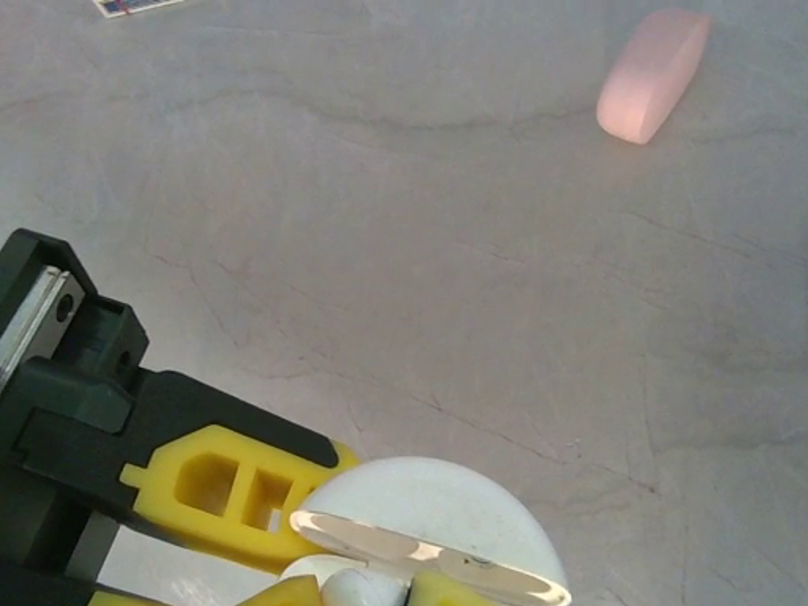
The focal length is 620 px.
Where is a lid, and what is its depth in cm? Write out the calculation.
Position in the image: (411, 516)
Opposite edges: (317, 490), (555, 553)
Apparent span = sqrt((555 - 317)^2 + (553 - 490)^2) = 246 px
Physical span ≈ 3.9 cm
Depth = focal length * physical span / apparent span = 620 * 3.9 / 246 = 9.8 cm
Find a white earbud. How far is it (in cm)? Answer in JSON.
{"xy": [365, 600], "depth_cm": 8.3}
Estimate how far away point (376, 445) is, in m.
0.295
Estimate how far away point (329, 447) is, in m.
0.121
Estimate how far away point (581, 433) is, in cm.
27.0
